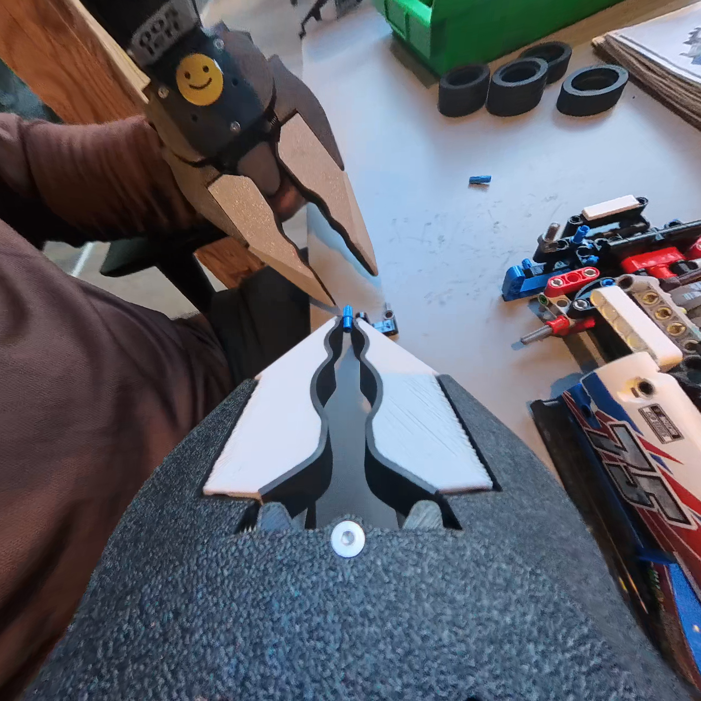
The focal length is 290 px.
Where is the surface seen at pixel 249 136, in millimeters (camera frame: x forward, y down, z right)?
(175, -127, -60)

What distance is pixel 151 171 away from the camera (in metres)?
0.274

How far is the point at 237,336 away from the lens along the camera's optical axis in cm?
34.2

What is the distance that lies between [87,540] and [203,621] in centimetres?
19.9

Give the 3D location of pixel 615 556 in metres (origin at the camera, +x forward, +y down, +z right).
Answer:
(0.112, 0.079, 0.101)

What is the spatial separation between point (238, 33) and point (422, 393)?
21.7 cm

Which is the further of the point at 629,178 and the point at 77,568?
the point at 629,178

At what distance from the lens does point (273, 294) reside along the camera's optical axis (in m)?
0.347

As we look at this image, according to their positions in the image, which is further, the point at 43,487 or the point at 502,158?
the point at 502,158

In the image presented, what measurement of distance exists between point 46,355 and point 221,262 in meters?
0.850

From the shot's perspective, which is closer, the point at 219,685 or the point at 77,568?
the point at 219,685

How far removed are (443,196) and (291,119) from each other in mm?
127

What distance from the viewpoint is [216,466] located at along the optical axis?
0.068 m

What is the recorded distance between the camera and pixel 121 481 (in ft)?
0.616

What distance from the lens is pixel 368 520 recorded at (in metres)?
0.150

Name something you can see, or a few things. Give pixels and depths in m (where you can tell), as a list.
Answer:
- table (479, 179): 0.228 m
- small blue pin (347, 318)
- green bin (474, 26): 0.273 m

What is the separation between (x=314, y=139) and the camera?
0.571 feet

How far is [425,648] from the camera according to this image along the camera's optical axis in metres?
0.040
